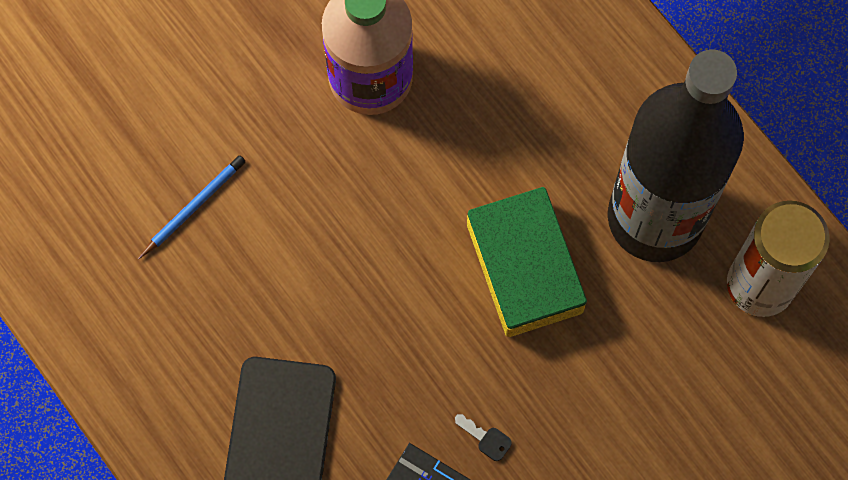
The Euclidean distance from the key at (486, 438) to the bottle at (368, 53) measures 0.30 m.
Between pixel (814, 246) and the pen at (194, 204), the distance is 0.47 m.
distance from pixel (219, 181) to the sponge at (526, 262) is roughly 0.25 m
